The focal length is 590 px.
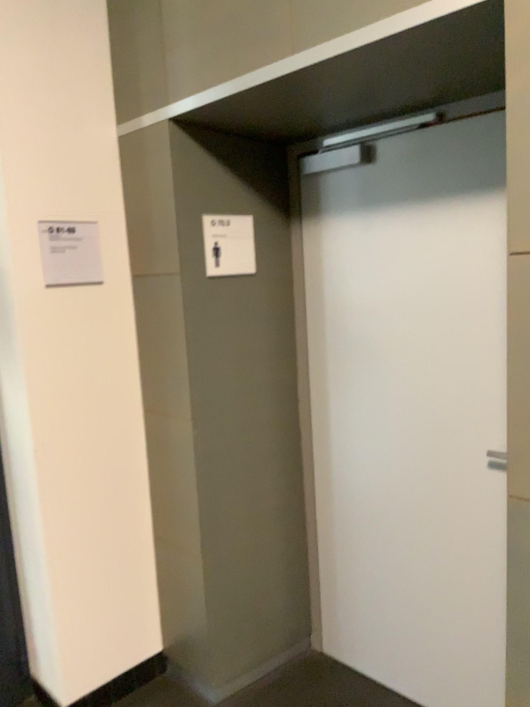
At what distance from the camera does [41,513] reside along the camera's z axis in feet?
6.72

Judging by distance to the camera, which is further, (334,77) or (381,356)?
(381,356)

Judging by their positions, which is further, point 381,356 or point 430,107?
point 381,356

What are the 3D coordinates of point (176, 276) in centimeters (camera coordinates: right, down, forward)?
(-29, -23, 199)

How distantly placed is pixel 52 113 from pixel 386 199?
1.14 m

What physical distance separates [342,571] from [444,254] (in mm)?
1304

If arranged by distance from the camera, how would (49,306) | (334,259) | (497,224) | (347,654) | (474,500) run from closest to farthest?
(497,224) → (474,500) → (49,306) → (334,259) → (347,654)

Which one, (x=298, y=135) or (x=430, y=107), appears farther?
(x=298, y=135)

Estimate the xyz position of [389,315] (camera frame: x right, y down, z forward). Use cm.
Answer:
(43, -11, 202)

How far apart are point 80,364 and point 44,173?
2.13 ft

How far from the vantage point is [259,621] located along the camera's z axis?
2.31 metres

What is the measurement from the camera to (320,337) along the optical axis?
2.27 meters

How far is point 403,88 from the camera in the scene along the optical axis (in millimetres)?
1648

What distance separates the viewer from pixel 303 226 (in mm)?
2240

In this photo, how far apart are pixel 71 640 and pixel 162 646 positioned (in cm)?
40

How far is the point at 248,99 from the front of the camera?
1.75 m

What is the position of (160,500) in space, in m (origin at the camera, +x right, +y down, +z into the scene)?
(-0.40, 0.60, 2.31)

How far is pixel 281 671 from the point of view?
235 cm

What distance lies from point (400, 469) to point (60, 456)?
3.87 ft

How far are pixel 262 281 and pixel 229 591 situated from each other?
115cm

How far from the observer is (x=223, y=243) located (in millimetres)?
2078

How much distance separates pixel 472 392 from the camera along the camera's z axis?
183 cm

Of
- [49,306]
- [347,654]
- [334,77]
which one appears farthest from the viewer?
[347,654]
